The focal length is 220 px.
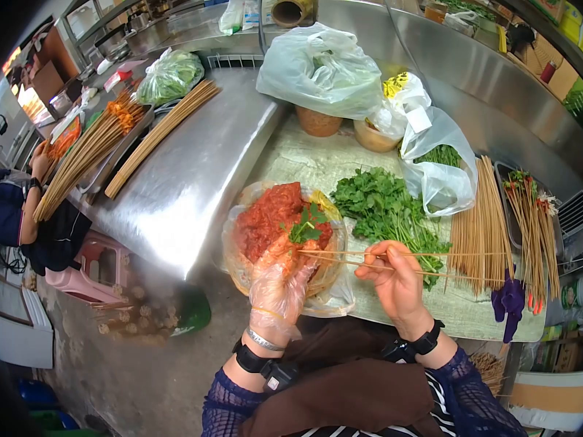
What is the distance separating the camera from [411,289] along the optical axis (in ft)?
0.84

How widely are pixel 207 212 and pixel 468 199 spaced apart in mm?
520

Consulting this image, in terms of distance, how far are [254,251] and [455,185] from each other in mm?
428

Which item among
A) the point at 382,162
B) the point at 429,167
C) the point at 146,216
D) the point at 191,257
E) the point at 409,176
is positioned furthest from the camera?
the point at 382,162

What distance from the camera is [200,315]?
2.947 ft

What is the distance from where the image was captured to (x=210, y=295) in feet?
3.07

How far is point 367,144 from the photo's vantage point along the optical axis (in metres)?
0.52

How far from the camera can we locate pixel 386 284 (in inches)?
11.86

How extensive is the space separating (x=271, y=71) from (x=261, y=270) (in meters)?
0.39

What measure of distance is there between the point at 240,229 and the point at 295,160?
9.27 inches

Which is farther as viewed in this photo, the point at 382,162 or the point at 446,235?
the point at 382,162

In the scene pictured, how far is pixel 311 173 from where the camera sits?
515 mm

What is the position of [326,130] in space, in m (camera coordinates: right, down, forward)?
(0.086, -0.225, 0.535)

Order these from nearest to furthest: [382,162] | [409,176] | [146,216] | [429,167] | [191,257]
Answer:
1. [191,257]
2. [146,216]
3. [429,167]
4. [409,176]
5. [382,162]

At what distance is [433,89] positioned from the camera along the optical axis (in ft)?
1.40

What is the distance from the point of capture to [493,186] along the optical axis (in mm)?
438

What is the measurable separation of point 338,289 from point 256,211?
20.0cm

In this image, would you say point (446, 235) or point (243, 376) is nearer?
point (243, 376)

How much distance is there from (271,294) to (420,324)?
0.22m

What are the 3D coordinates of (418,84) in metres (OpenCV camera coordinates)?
(0.290, -0.318, 0.388)

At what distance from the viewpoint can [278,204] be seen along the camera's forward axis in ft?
1.29

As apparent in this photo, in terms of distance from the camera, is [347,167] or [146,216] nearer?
[146,216]

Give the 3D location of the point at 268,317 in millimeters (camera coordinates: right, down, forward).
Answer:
(-30, 123, 259)
